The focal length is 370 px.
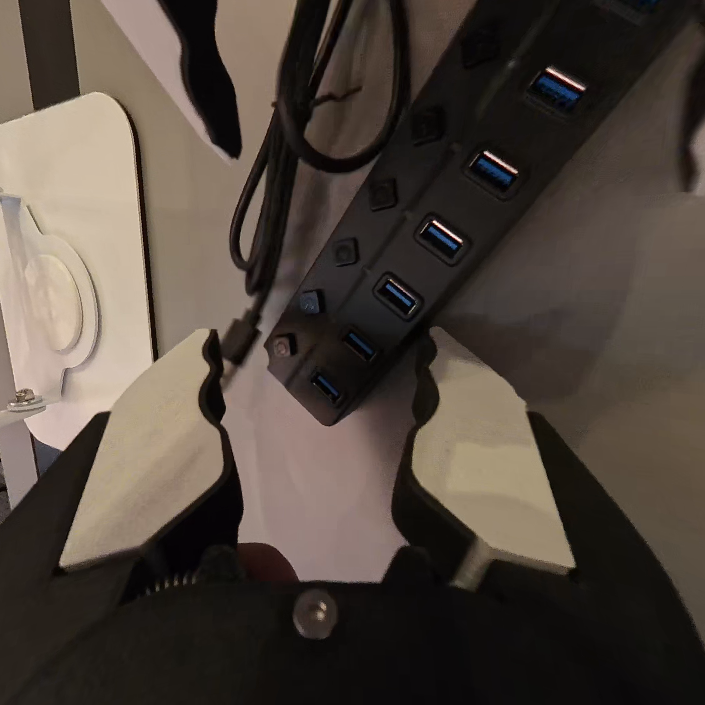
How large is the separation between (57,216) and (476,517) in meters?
0.276

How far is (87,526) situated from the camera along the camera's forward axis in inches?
2.31

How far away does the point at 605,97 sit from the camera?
9.7 centimetres

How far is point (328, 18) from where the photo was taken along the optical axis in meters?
0.136

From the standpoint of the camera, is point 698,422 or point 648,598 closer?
point 648,598

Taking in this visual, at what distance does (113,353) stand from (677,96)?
0.880ft

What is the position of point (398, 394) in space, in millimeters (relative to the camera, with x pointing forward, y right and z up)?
(155, 18, -17)

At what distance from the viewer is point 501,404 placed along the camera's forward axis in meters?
0.093

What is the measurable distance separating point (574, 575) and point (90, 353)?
0.852ft

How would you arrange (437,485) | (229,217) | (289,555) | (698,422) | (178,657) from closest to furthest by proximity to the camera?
1. (178,657)
2. (437,485)
3. (698,422)
4. (229,217)
5. (289,555)

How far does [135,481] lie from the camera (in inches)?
2.64

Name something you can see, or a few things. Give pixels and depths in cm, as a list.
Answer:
- white rounded stand plate (72, 205): 20.5 cm
- long black USB hub (395, 229): 12.1 cm
- plug (242, 340): 16.9 cm

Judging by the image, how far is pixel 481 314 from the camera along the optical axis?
0.138 metres

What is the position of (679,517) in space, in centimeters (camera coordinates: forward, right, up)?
(12.6, 10.3, -5.3)

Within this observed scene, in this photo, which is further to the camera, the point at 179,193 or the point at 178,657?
the point at 179,193

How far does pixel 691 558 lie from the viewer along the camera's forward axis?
127 mm

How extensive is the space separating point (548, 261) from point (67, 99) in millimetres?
264

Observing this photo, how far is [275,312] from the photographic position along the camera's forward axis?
17.0 cm
